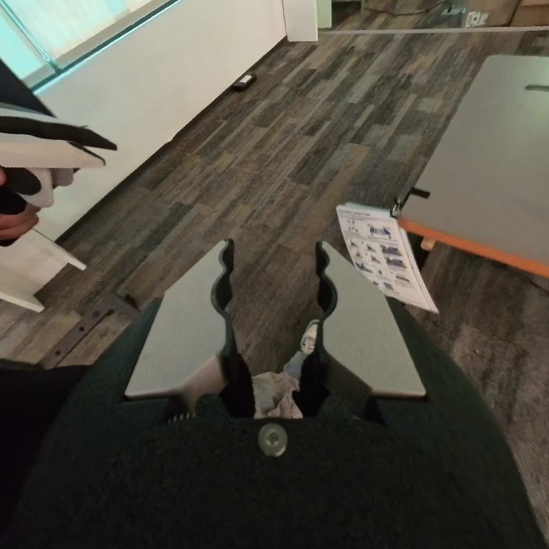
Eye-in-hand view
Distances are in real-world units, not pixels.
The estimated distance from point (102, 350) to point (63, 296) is 0.59 metres.
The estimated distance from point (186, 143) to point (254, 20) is 1.54 metres.
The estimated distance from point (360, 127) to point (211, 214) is 1.32 metres.
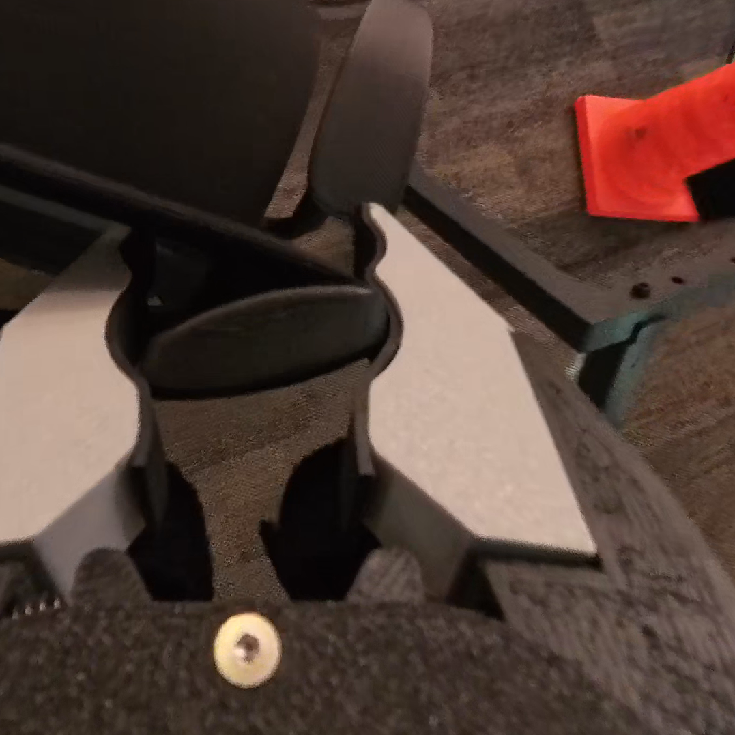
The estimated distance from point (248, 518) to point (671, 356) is 1.00 metres.
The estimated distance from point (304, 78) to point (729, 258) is 0.62 metres.
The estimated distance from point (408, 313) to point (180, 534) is 0.22 metres.
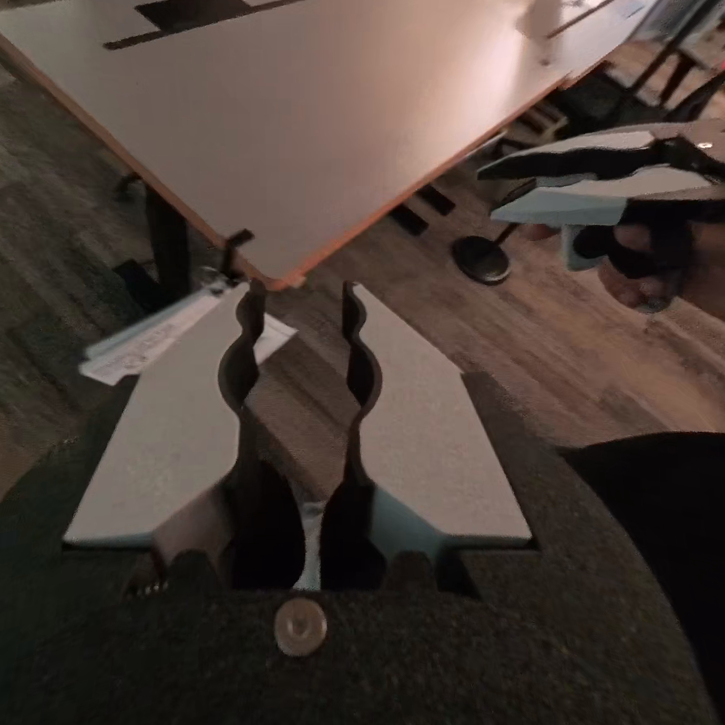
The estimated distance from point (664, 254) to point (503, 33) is 1.33 metres.
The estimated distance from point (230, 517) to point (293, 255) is 0.59 metres.
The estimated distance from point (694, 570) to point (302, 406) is 1.12 metres.
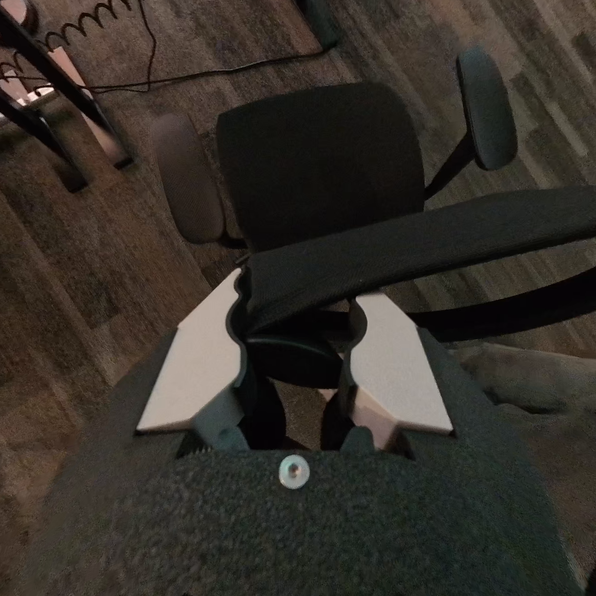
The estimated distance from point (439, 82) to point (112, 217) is 1.58 metres.
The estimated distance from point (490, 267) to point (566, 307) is 1.22 metres.
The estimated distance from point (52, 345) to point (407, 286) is 1.51 metres.
